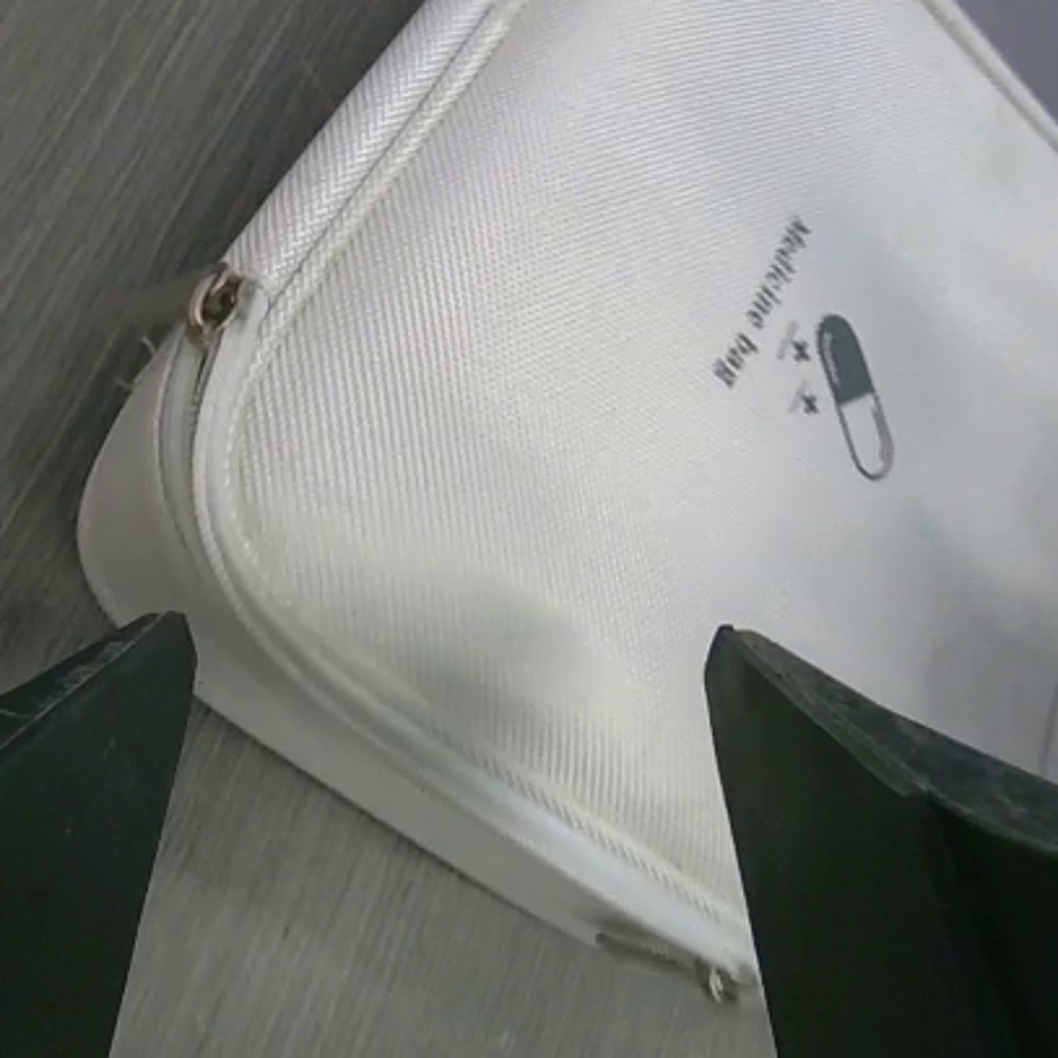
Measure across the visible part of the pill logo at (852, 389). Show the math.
Actual span ~ 4.0 cm
Edges: (828, 315), (881, 476)
Span in the image = sqrt((881 - 828)**2 + (476 - 315)**2) = 169 px
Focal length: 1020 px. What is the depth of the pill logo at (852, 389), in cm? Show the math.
Depth = focal length * actual span / span in the image = 1020 * 4.0 / 169 = 24.1 cm
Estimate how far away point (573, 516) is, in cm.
19.0
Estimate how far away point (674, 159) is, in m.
0.22
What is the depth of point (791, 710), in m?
0.11
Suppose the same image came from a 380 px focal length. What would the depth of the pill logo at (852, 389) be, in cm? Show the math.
Depth = focal length * actual span / span in the image = 380 * 4.0 / 169 = 9.0 cm
